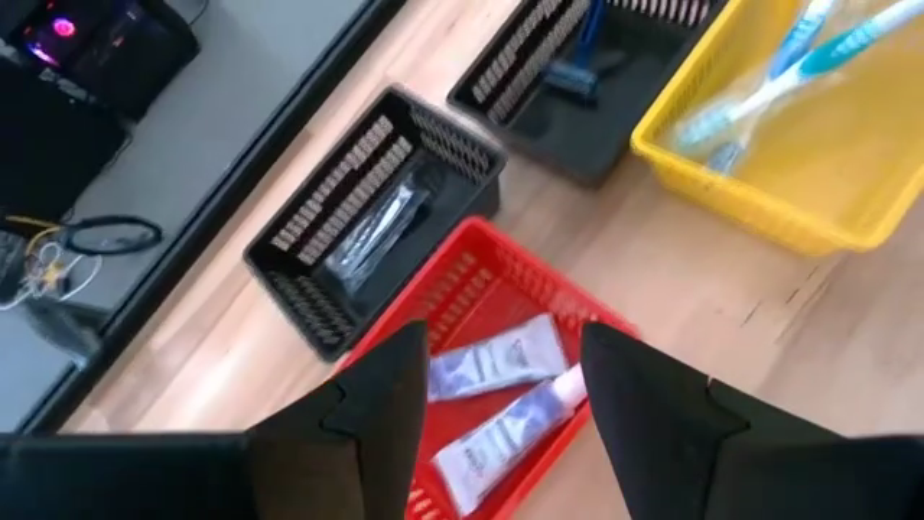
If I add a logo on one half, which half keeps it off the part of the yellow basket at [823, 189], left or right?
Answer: Left.
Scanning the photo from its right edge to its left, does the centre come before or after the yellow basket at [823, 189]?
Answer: After.
